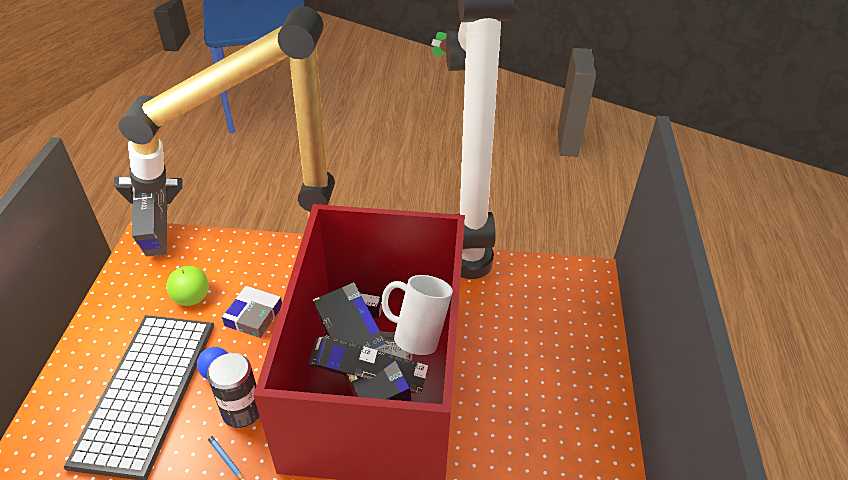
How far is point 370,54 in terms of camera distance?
364.0 centimetres

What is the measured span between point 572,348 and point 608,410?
13.3 cm

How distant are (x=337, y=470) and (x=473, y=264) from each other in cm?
48.0

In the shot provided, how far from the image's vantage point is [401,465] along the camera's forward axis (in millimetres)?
998

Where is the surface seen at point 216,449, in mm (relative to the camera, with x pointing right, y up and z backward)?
(-326, -329, -1074)

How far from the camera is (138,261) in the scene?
136.9 centimetres

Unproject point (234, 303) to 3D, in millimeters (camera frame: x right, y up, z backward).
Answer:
(-349, -117, -1259)

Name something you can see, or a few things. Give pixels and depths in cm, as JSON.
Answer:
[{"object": "keyboard", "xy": [141, 399], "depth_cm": 112.5}, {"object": "box", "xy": [252, 311], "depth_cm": 124.7}]

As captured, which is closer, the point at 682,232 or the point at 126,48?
the point at 682,232

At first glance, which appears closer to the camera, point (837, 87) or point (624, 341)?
point (624, 341)

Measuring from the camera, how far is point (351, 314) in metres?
1.071

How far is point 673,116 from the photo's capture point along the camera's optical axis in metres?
3.214

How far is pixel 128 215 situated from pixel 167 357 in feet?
5.679

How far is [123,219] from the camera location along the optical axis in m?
2.707

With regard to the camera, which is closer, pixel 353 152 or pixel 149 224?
pixel 149 224

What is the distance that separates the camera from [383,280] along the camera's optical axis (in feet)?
4.177

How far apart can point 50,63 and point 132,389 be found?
254.8 centimetres

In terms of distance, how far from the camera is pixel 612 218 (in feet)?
9.024
